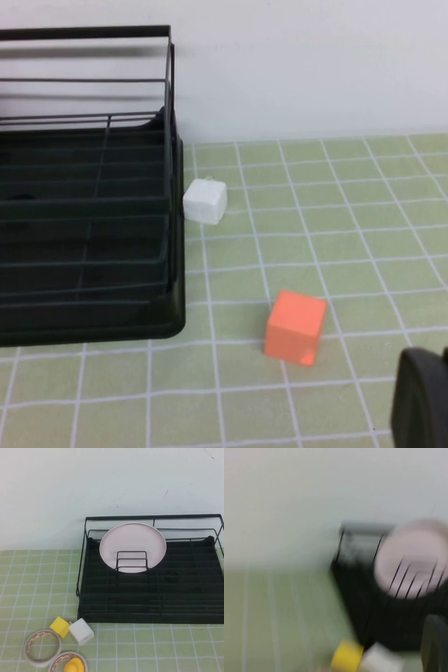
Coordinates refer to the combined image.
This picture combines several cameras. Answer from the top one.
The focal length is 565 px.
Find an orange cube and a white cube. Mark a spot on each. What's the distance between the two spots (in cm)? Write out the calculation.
Orange cube: pixel (297, 326), depth ≈ 38.5 cm
White cube: pixel (205, 200), depth ≈ 50.7 cm
Gap across the image ≈ 11.3 cm
Depth gap = 50.7 - 38.5 = 12.2 cm
Straight-line distance = √(gap across the image² + depth gap²) = √(11.3² + 12.2²) = 16.6 cm
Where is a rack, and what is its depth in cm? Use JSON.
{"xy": [55, 235], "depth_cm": 47.7}
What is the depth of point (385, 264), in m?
0.47
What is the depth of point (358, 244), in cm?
49.1
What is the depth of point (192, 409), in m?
0.37
